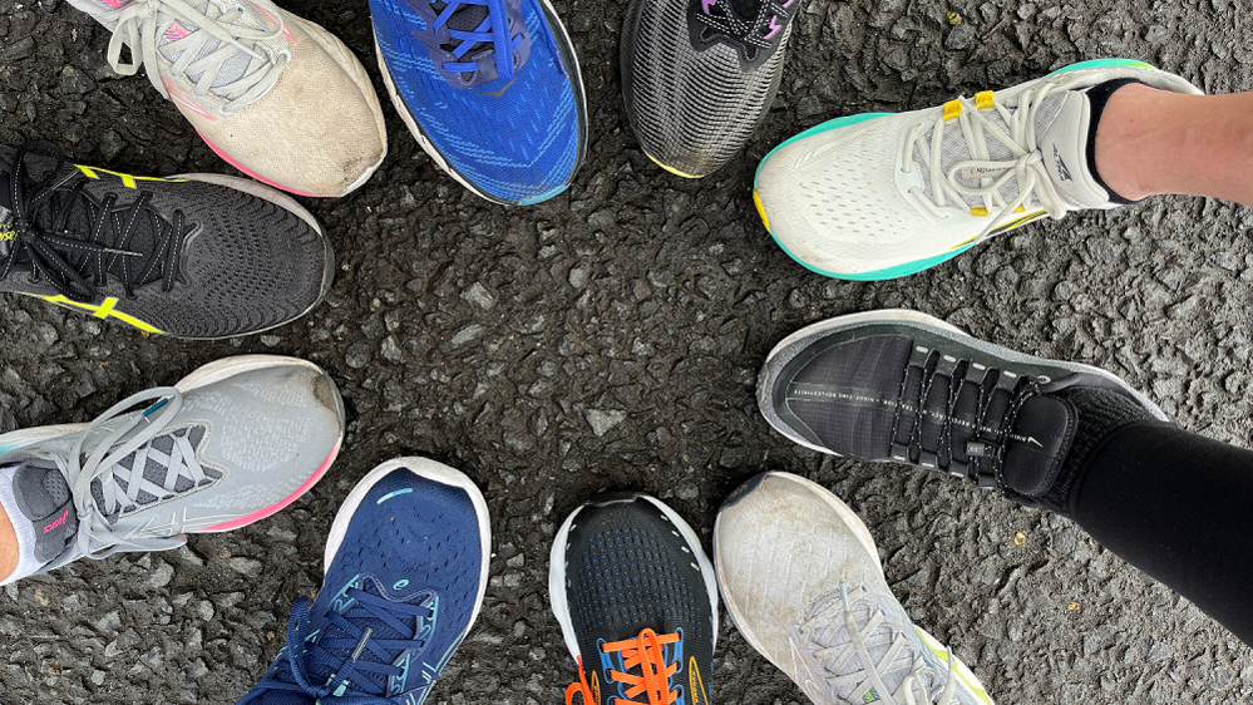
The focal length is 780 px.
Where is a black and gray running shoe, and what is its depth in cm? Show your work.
Location: (942, 400)
Edges: (761, 370), (1164, 419)
Size in pixels = sqrt((1164 - 761)^2 + (419 - 370)^2) = 406 px
Real size ≈ 25.5 cm
Distance = focal length * real size / size in pixels = 780 * 25.5 / 406 = 49.0 cm
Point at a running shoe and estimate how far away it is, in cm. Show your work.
Location: (941, 176)
Edges: (768, 228), (1197, 93)
Size in pixels = sqrt((1197 - 768)^2 + (228 - 93)^2) = 450 px
Real size ≈ 26.4 cm
Distance = focal length * real size / size in pixels = 780 * 26.4 / 450 = 45.8 cm
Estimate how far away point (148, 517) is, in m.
0.493
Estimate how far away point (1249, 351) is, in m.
0.539
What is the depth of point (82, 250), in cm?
46.9
